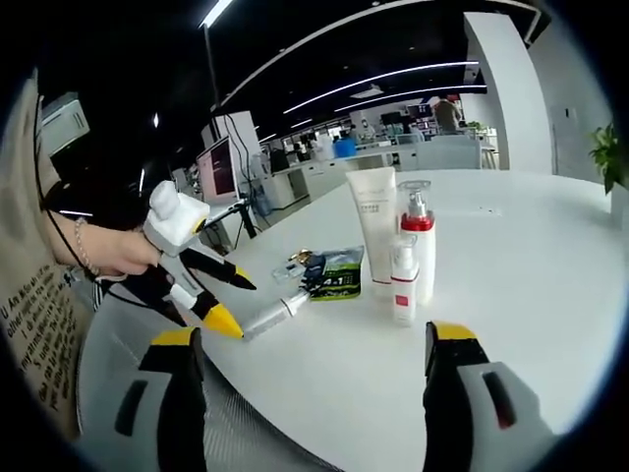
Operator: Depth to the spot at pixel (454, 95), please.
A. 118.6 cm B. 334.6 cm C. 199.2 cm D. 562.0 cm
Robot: B. 334.6 cm
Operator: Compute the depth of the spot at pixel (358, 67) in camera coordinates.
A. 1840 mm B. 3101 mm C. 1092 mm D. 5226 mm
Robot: B. 3101 mm
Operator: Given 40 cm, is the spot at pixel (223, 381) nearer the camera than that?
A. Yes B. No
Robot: A. Yes
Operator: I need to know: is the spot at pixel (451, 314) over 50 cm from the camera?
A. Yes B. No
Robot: B. No
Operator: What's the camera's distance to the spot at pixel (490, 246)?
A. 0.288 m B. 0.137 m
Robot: A. 0.288 m
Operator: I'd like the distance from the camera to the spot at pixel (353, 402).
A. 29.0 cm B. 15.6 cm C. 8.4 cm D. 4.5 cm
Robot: B. 15.6 cm
